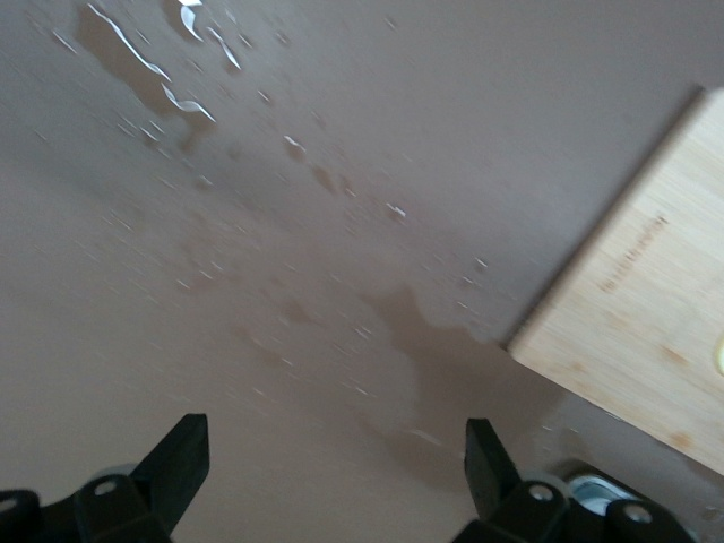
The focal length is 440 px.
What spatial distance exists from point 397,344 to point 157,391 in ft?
0.73

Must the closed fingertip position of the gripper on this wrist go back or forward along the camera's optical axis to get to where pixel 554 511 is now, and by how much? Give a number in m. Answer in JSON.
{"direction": "back", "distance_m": 0.067}

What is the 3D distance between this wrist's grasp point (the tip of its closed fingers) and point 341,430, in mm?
253

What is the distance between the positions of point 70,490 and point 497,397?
0.42 metres

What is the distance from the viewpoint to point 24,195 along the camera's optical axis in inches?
13.41

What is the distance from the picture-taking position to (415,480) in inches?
16.54

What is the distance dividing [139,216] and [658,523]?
0.36 m

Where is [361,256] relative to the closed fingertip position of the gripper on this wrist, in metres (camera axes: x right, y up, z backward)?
(0.007, 0.078, -0.187)

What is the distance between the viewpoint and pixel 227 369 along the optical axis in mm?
386

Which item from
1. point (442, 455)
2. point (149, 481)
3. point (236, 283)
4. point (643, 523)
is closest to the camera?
point (643, 523)

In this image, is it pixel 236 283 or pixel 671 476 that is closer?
pixel 236 283

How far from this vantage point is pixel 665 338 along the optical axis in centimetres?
35.3

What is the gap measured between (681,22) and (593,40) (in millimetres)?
58

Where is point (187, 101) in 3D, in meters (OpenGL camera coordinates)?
(-0.130, 0.127, -0.317)

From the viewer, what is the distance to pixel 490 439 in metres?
0.13

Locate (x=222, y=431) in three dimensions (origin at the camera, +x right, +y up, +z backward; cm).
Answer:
(-13.4, -14.5, -40.7)

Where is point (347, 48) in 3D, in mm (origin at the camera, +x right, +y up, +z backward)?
(-12, 159, -304)

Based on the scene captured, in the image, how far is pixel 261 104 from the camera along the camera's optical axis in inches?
12.46

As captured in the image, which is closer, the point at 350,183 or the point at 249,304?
the point at 350,183

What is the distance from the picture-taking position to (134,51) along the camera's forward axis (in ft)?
1.01

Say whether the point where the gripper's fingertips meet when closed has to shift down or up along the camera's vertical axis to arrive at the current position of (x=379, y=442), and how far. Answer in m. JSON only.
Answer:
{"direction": "down", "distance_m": 0.093}

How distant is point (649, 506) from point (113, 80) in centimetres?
37.9

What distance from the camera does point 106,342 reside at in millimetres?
380

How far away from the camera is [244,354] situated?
0.38 metres

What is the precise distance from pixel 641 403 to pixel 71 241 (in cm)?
49.4

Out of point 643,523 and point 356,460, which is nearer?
point 643,523

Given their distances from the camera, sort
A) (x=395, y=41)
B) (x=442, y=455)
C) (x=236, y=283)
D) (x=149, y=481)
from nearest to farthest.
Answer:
(x=149, y=481) → (x=395, y=41) → (x=236, y=283) → (x=442, y=455)
